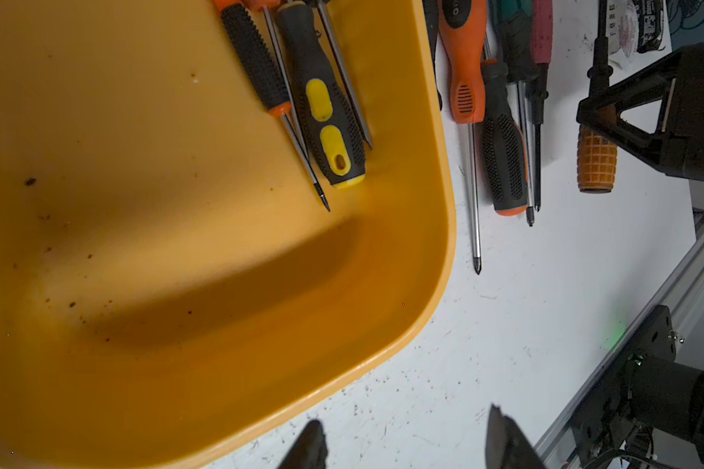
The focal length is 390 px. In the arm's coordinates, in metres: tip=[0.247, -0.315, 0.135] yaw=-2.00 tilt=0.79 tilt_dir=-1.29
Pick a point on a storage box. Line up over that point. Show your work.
Storage box: at (442, 235)
Spot straight below the gripper: (285, 345)
Offset right in the image ~ 0.060 m
Offset up in the image ~ 0.043 m
Image right, in the arm's axes = (cos(yaw), sin(yaw)) = (cos(-2.00), sin(-2.00)) = (-0.416, -0.909)
Image up, in the arm's axes = (-sin(yaw), cos(yaw)) = (0.909, -0.416)
Move = offset right * image right + offset up * image up = 0.060 * (-0.416, -0.909) + 0.043 * (0.909, -0.416) = (0.014, -0.072) m
Target = tip + move = (0.247, -0.315) + (0.014, -0.072) = (0.261, -0.387) m
Distance to move = sqrt(0.014**2 + (-0.072)**2) = 0.073 m
Already lined up (within 0.02 m)? 0.073 >= 0.02, so no
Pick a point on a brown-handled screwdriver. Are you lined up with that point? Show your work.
Brown-handled screwdriver: at (595, 162)
Spot straight below the gripper: (285, 345)
Offset right in the image ~ 0.207 m
Offset up in the image ~ 0.085 m
Image right, in the arm's axes = (cos(yaw), sin(yaw)) = (cos(-2.00), sin(-2.00)) = (-0.416, -0.909)
Image up, in the arm's axes = (-sin(yaw), cos(yaw)) = (0.909, -0.416)
Move = offset right * image right + offset up * image up = 0.207 * (-0.416, -0.909) + 0.085 * (0.909, -0.416) = (-0.009, -0.224) m
Target = tip + move = (0.247, -0.315) + (-0.009, -0.224) = (0.238, -0.539) m
Distance to move = sqrt((-0.009)**2 + (-0.224)**2) = 0.224 m
Lined up (within 0.02 m)? 0.224 >= 0.02, so no
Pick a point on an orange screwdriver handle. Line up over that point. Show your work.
Orange screwdriver handle: at (459, 15)
Spot straight below the gripper: (285, 345)
Offset right in the image ~ 0.108 m
Offset up in the image ~ 0.164 m
Image right, in the arm's axes = (cos(yaw), sin(yaw)) = (cos(-2.00), sin(-2.00)) = (-0.416, -0.909)
Image up, in the arm's axes = (-sin(yaw), cos(yaw)) = (0.909, -0.416)
Move = offset right * image right + offset up * image up = 0.108 * (-0.416, -0.909) + 0.164 * (0.909, -0.416) = (0.104, -0.166) m
Target = tip + move = (0.247, -0.315) + (0.104, -0.166) = (0.351, -0.481) m
Distance to move = sqrt(0.104**2 + (-0.166)**2) = 0.196 m
Already lined up (within 0.02 m)? 0.196 >= 0.02, so no
